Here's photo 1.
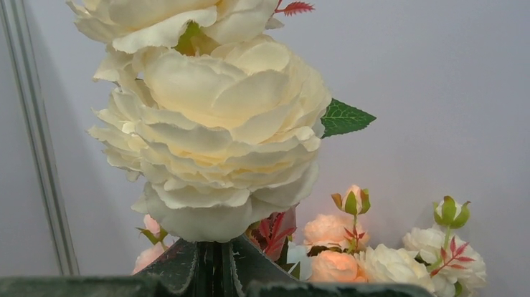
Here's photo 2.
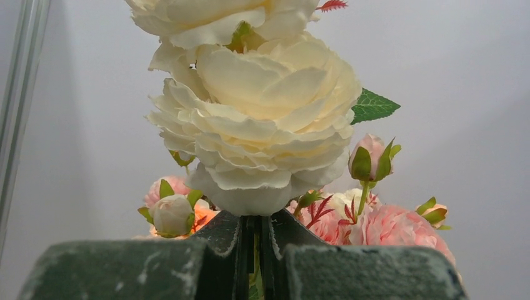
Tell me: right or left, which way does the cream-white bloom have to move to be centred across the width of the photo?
right
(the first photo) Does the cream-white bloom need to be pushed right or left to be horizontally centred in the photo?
left
